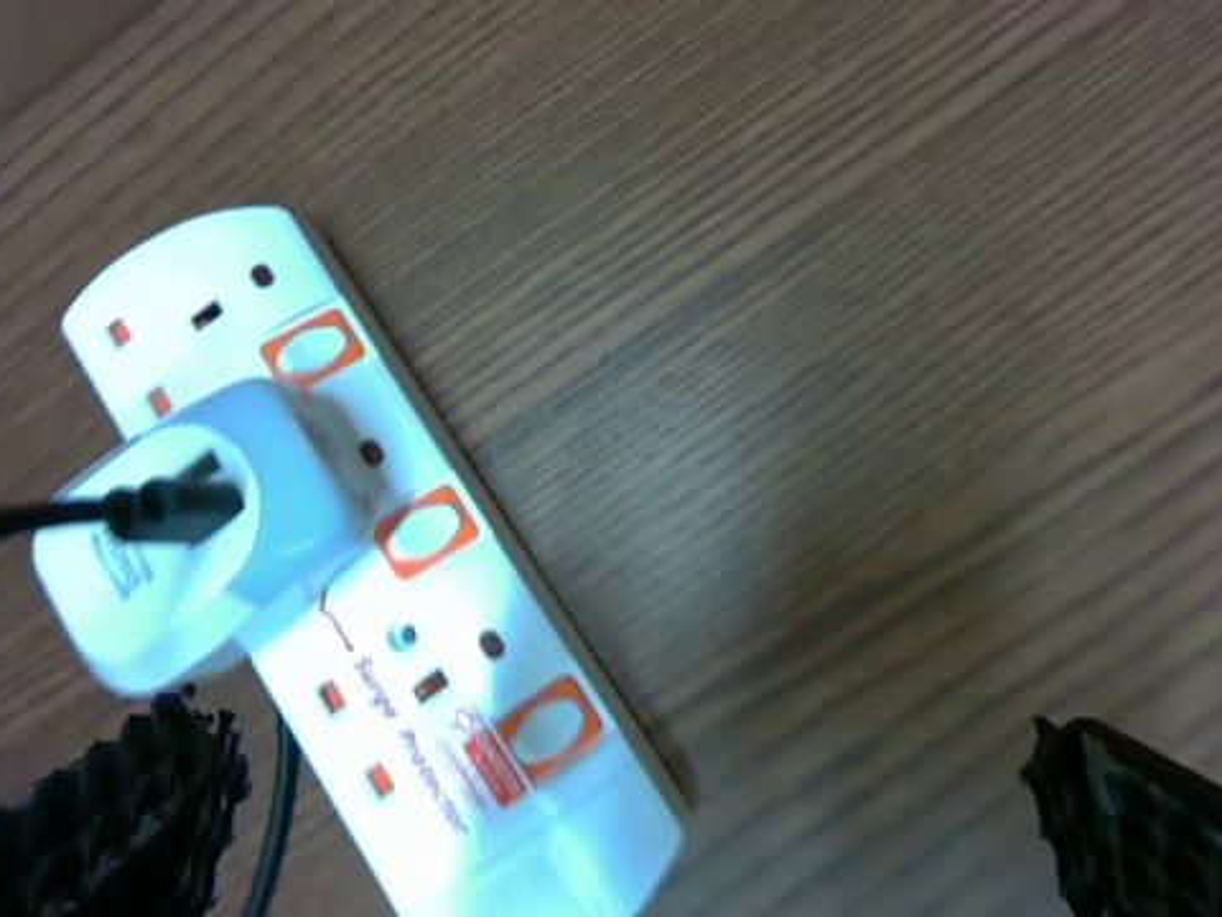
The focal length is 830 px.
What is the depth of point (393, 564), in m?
0.196
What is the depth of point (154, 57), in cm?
24.8
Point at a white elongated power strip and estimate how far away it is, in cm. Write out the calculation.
Position in the image: (502, 793)
Edges: (255, 661), (494, 510)
Apparent size = sqrt((494 - 255)**2 + (661 - 510)**2) = 283 px
Physical size ~ 6.7 cm
Distance = focal length * physical size / apparent size = 830 * 6.7 / 283 = 19.7 cm
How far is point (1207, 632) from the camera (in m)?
0.198
